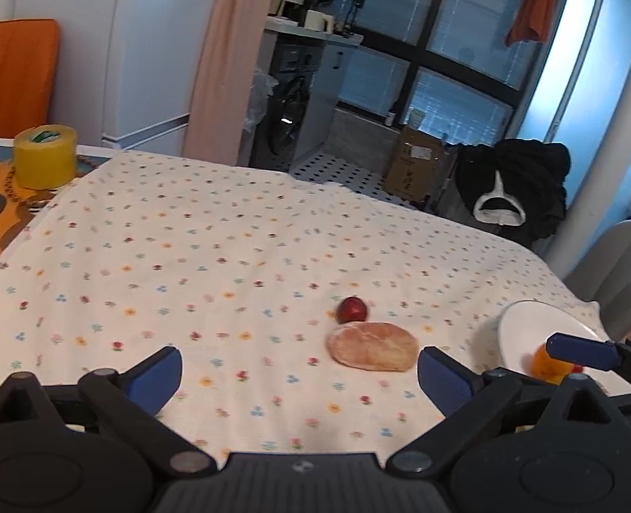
[request] Give me the range from the camera to the point at (30, 359). Give it in centimetres. Tell me briefly.
[reply] Estimated at 18.2 cm.
[request] Could you figure out which of the point at (237, 422) and the point at (230, 32) is farther away? Tell me briefly.
[reply] Looks like the point at (230, 32).
[request] How far off is the point at (585, 105) from whoever took this picture? Give it in centimetres. Answer in a sentence.
[reply] It's about 131.4 cm away.
[request] How far is the point at (30, 359) located from the point at (70, 241)? Give it in centimetres. Tell me briefly.
[reply] Approximately 10.9 cm.
[request] Looking at this photo, is the point at (70, 241) farther from the camera than the point at (290, 199)? (Y/N)
[reply] N.
[request] What depth would a depth sensor at the camera report for the point at (594, 322)? Give it in centimetres. Tell me briefly.
[reply] Estimated at 42.6 cm.
[request] In the actual world, the point at (237, 422) is how far from the point at (594, 322)? Give it in centimetres. Tell me briefly.
[reply] Just about 49.4 cm.
